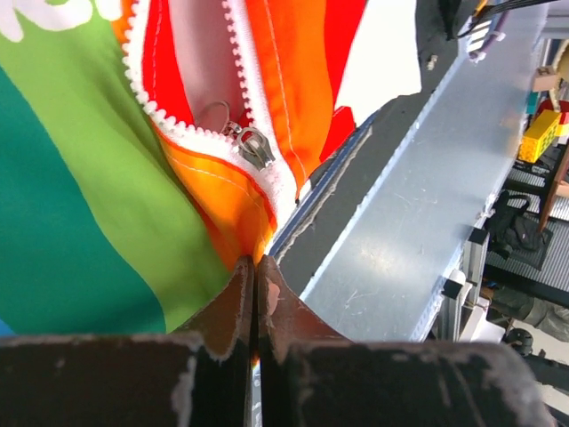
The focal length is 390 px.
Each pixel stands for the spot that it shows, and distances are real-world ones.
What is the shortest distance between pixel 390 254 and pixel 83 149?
0.320 meters

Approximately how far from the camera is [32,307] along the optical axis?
0.112 meters

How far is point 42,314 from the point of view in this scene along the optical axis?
4.51 inches

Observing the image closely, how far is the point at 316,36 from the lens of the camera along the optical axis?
150 mm

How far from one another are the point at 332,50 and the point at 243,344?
13.8cm

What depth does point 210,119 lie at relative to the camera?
0.139 metres

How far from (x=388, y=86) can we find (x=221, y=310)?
0.171 m

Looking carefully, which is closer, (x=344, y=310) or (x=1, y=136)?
(x=1, y=136)

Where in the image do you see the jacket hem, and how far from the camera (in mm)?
[244, 221], 143 mm

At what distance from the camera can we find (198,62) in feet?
0.432

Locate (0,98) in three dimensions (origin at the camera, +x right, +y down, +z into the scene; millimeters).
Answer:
(-70, -29, 90)

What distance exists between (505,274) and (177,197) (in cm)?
417.7

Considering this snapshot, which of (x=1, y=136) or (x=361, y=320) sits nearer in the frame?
(x=1, y=136)

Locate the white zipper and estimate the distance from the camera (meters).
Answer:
(186,133), 0.126 meters

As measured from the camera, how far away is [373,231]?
324 mm

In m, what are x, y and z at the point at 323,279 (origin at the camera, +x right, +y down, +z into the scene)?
(0.027, 0.047, 0.275)

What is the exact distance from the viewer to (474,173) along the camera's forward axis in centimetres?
55.6

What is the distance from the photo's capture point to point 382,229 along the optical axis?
0.340 m

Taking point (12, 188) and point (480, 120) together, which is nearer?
point (12, 188)
